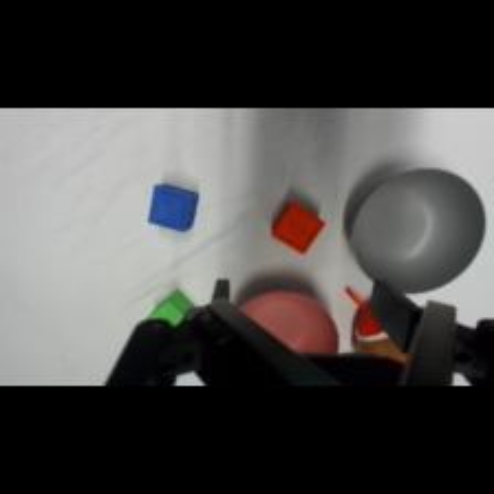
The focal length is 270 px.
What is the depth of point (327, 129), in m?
0.399
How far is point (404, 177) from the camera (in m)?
0.390
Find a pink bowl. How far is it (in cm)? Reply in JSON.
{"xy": [298, 320], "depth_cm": 46.4}
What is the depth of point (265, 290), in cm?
46.2
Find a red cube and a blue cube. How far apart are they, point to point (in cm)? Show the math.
Red cube: pixel (296, 228), depth: about 38.5 cm
Blue cube: pixel (173, 208), depth: about 38.6 cm
Offset across the image: about 18.1 cm
Depth offset = 38.6 - 38.5 = 0.1 cm
Distance = sqrt(offset across the image^2 + depth offset^2) = sqrt(18.1^2 + 0.1^2) = 18.1 cm
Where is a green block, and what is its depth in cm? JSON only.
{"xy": [173, 309], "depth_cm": 42.3}
